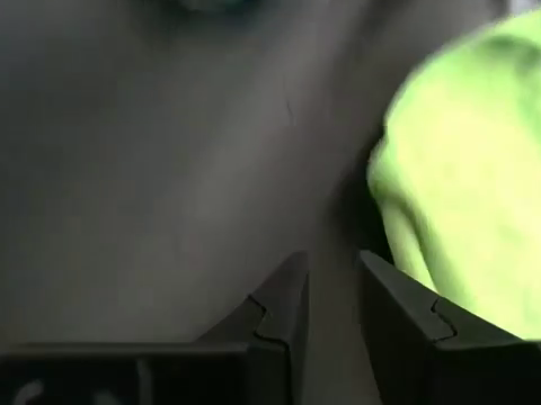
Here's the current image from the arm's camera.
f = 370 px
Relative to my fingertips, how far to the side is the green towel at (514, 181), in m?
0.125 meters right.
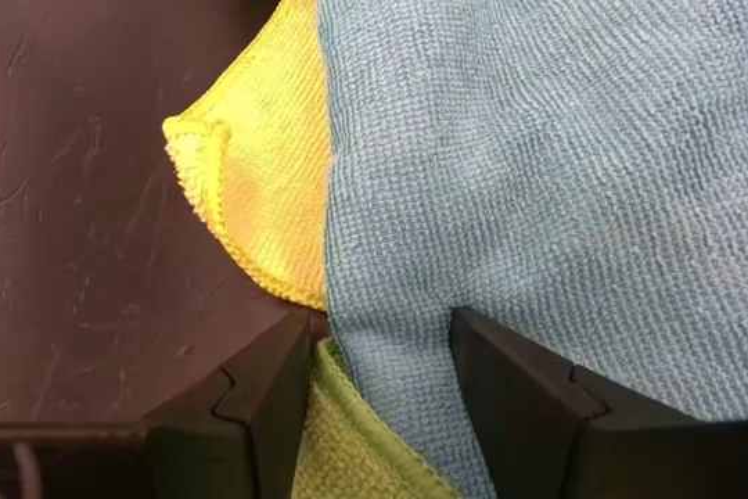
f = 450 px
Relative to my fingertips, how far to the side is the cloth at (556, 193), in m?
0.040 meters right.
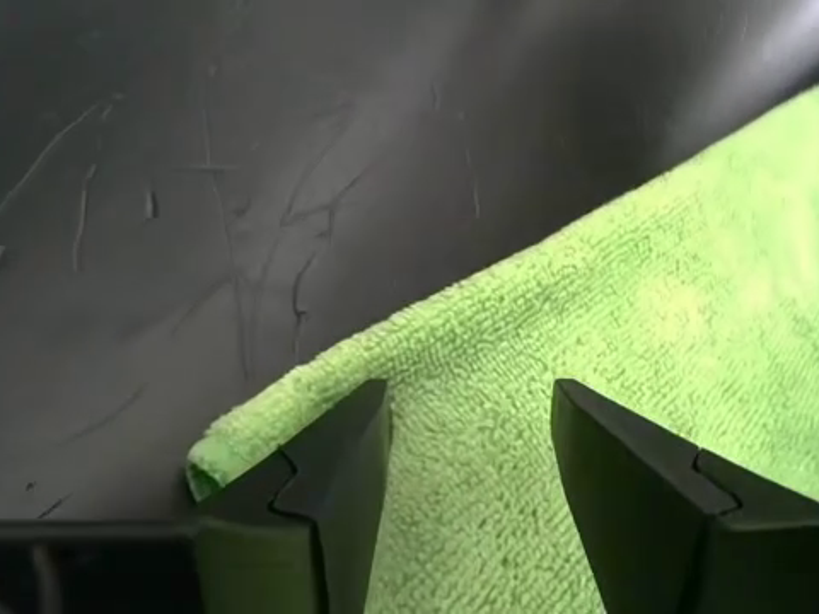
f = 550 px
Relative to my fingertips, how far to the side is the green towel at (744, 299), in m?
0.081 meters right.
